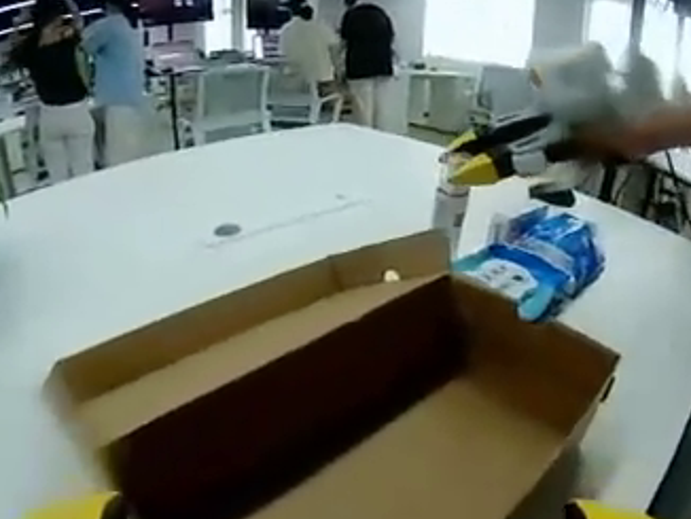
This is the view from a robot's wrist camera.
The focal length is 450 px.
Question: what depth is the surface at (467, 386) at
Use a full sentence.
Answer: The range from the camera to the surface at (467, 386) is 354 millimetres.

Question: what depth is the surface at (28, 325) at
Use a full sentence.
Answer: The range from the camera to the surface at (28, 325) is 419 millimetres.

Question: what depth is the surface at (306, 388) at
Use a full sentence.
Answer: The range from the camera to the surface at (306, 388) is 277 millimetres.

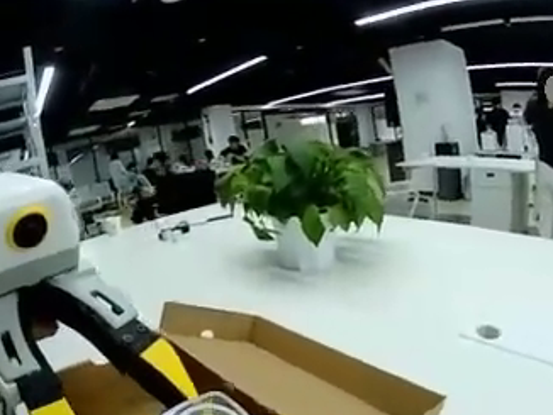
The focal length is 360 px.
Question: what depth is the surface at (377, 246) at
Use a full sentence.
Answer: The range from the camera to the surface at (377, 246) is 911 millimetres.

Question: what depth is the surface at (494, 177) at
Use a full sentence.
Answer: The range from the camera to the surface at (494, 177) is 2655 millimetres.

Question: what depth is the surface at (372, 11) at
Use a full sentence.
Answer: The range from the camera to the surface at (372, 11) is 3933 millimetres.

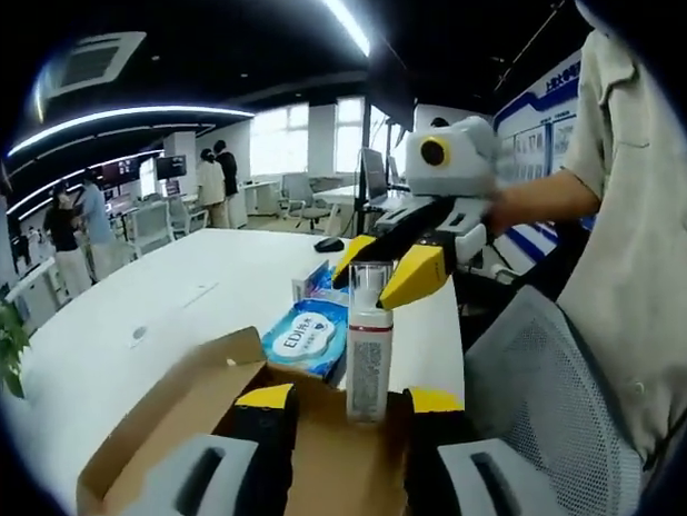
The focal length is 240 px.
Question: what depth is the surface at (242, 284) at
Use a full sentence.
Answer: The range from the camera to the surface at (242, 284) is 542 millimetres.

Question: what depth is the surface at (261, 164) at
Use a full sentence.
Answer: The range from the camera to the surface at (261, 164) is 4780 millimetres.

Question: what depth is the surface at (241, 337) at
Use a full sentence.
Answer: The range from the camera to the surface at (241, 337) is 229 millimetres.

